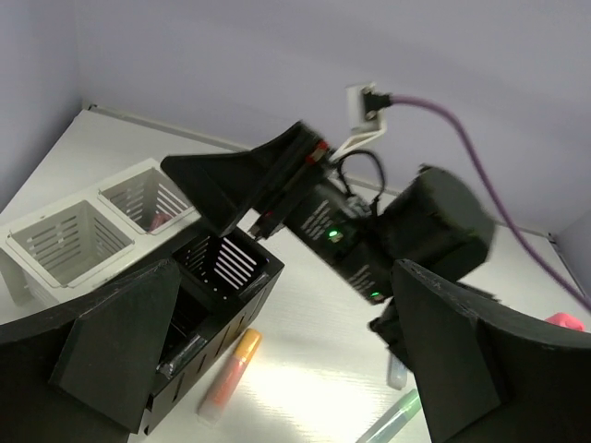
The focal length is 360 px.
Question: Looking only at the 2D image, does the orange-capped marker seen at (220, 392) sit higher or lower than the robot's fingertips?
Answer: lower

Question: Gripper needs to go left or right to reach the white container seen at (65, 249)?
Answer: left

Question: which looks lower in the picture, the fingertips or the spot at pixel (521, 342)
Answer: the spot at pixel (521, 342)

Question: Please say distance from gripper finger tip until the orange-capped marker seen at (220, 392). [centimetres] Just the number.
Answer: 32.0

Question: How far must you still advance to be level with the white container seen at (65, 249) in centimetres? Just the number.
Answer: 14.5

